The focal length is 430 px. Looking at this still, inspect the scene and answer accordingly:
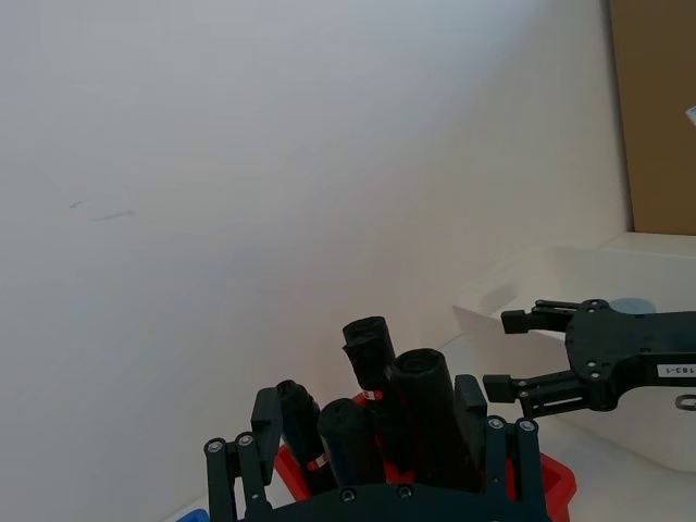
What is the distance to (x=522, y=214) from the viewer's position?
2.391 feet

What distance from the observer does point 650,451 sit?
37.5 centimetres

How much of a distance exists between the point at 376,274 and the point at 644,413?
0.348 m

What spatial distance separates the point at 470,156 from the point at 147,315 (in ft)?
1.665

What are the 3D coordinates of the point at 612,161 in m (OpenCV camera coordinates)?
(0.504, -0.179, 0.816)

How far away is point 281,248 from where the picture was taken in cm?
54.9

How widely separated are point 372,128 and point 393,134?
34 millimetres

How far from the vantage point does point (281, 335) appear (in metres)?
0.561

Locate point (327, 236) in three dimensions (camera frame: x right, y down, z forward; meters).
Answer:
(-0.030, -0.024, 0.576)

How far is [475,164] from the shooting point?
67.3 centimetres

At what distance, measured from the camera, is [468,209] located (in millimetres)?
675

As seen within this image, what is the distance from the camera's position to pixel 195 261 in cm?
50.4

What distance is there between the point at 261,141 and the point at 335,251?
0.562 ft

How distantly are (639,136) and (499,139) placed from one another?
0.293 metres

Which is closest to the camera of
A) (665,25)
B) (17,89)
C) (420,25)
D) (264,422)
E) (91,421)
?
(264,422)

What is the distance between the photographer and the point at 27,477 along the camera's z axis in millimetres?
448

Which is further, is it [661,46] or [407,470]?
[661,46]

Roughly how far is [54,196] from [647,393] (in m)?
0.580

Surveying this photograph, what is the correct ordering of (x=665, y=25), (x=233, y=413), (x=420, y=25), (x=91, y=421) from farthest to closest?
(x=665, y=25) → (x=420, y=25) → (x=233, y=413) → (x=91, y=421)

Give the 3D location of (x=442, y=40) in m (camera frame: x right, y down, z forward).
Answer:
(0.134, -0.312, 0.622)

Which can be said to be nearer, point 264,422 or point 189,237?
point 264,422

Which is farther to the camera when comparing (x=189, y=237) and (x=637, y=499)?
(x=189, y=237)

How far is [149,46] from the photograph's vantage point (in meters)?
0.460
